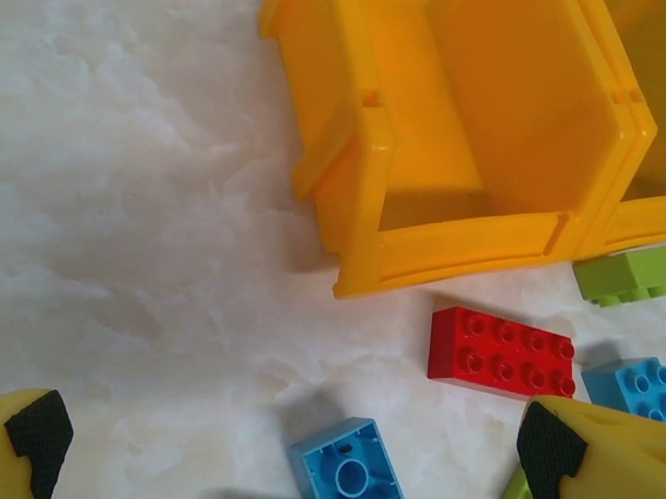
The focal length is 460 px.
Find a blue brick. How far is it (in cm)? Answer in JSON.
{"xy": [341, 466], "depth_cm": 16.8}
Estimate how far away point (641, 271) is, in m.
0.227
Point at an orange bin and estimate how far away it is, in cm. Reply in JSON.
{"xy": [477, 126], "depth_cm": 24.6}
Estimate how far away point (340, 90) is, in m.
0.178
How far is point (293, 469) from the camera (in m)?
0.182
